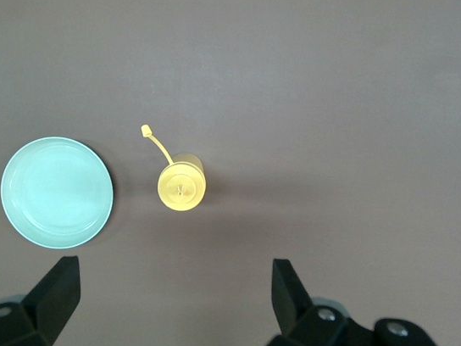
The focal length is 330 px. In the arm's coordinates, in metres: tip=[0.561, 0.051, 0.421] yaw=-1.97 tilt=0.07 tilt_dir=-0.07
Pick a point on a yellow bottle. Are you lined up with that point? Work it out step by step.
Yellow bottle: pixel (182, 180)
Going straight down, the gripper lands at: (195, 185)
Gap right in the picture ≈ -0.016 m
Gap up in the picture ≈ 0.006 m
Picture right, in the arm's axes = (cos(yaw), sin(yaw)) = (cos(-1.97), sin(-1.97)) = (-0.389, -0.921)
Picture up, in the arm's axes = (-sin(yaw), cos(yaw)) = (0.921, -0.389)
Move = gap right · picture right + gap up · picture up = -0.016 · (-0.389, -0.921) + 0.006 · (0.921, -0.389) = (0.012, 0.012) m
Target = tip + move = (0.561, 0.051) + (0.012, 0.012) = (0.573, 0.063) m
Length of the move = √(0.012² + 0.012²) = 0.017 m
Lined up (within 0.02 m)? 0.017 < 0.02, so yes
